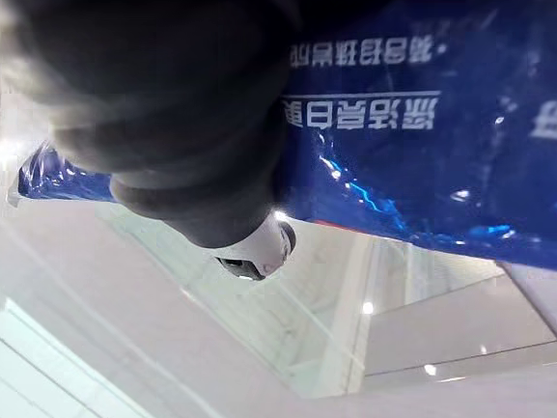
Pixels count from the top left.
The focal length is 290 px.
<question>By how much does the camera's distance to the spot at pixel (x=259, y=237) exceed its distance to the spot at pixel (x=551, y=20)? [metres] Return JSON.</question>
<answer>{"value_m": 0.043}</answer>
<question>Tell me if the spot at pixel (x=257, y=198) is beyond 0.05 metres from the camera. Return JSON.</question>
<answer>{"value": true}</answer>
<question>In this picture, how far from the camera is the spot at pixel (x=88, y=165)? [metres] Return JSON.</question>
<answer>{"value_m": 0.067}</answer>
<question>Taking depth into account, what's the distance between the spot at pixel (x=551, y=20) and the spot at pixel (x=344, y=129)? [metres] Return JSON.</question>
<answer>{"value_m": 0.038}</answer>
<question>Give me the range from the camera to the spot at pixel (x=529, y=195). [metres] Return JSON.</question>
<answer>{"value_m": 0.052}</answer>
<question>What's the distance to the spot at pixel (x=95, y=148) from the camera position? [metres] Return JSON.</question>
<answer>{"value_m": 0.058}</answer>
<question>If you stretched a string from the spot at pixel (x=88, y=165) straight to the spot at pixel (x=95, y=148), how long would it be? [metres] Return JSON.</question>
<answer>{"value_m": 0.011}</answer>
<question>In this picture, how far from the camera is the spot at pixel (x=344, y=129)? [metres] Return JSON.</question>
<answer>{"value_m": 0.063}</answer>
